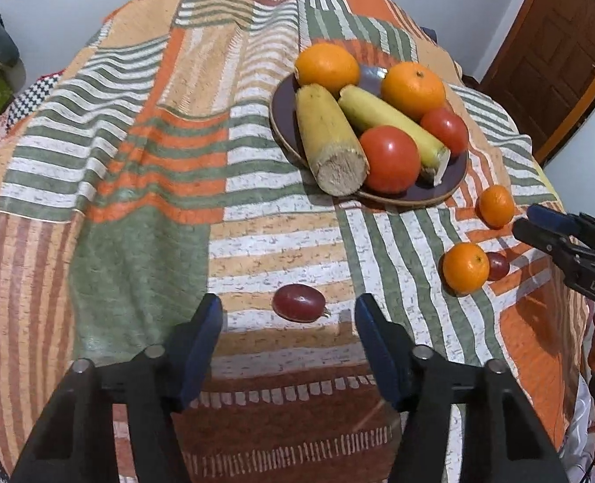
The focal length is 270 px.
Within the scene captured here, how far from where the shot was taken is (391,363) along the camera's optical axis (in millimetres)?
75

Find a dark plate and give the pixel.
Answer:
[284,123]

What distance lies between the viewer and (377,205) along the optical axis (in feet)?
0.64

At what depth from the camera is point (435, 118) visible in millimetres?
195

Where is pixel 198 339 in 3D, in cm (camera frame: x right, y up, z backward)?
(-3.4, -3.4, -8.5)

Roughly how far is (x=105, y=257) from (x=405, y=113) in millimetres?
275

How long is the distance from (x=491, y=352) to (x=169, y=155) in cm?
28.7

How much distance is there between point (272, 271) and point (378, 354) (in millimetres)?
89

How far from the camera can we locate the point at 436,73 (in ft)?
1.22

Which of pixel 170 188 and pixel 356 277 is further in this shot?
pixel 170 188

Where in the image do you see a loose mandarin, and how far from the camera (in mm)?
(496, 206), 184 mm

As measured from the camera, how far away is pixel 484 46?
1276 mm

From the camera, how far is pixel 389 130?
0.548 feet

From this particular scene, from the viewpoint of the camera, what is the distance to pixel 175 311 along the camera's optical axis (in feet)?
0.43

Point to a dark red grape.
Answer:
(300, 303)

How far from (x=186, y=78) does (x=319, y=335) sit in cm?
26.7

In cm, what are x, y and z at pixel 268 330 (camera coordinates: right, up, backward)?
(-1.5, -4.8, -13.9)

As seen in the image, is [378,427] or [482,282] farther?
[482,282]

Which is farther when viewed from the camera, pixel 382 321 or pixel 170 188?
pixel 170 188

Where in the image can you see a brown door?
(561, 48)

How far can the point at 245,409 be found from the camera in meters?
0.12
